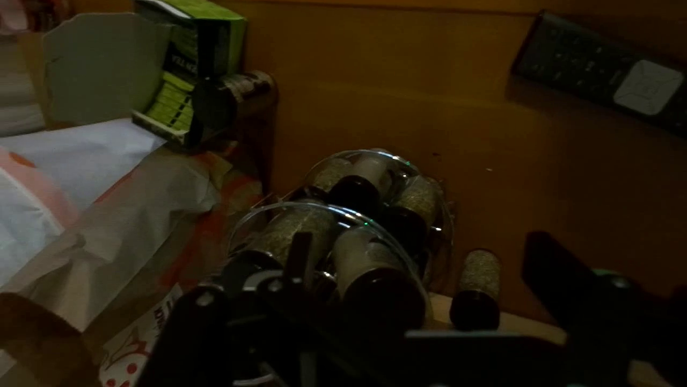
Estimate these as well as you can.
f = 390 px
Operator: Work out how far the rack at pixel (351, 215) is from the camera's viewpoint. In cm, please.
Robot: 29.2cm.
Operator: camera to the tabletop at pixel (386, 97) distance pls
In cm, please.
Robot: 40.1cm.
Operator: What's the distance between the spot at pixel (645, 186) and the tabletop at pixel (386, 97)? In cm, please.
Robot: 24.6cm.
